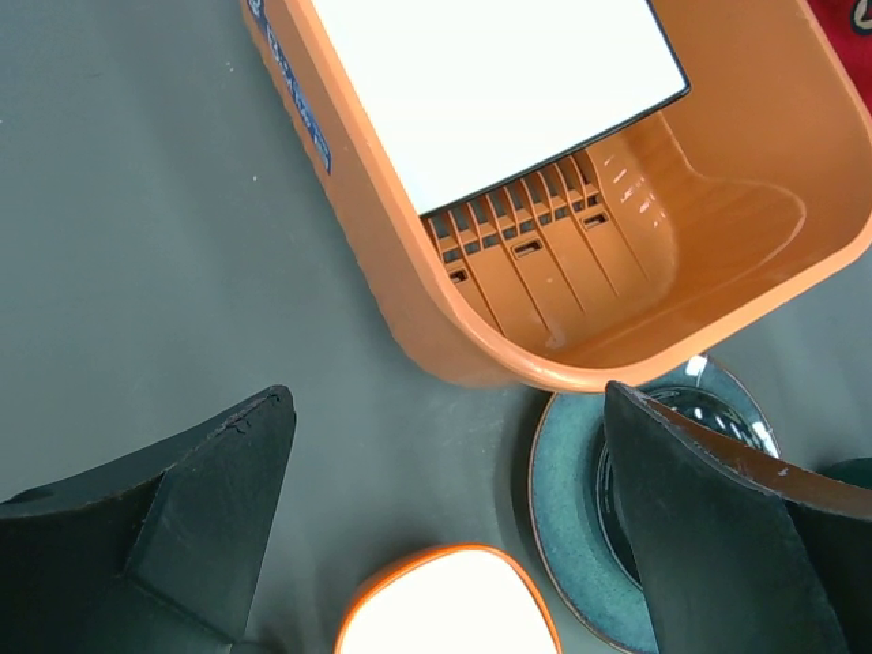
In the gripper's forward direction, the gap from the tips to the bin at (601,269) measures 20.7 centimetres.
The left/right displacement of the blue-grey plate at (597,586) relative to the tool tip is 9.9 centimetres to the right.
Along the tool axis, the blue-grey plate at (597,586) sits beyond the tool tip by 1.2 centimetres.
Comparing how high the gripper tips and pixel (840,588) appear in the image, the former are higher.
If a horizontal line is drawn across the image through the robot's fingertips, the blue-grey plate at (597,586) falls below it.
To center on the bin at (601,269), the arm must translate right.
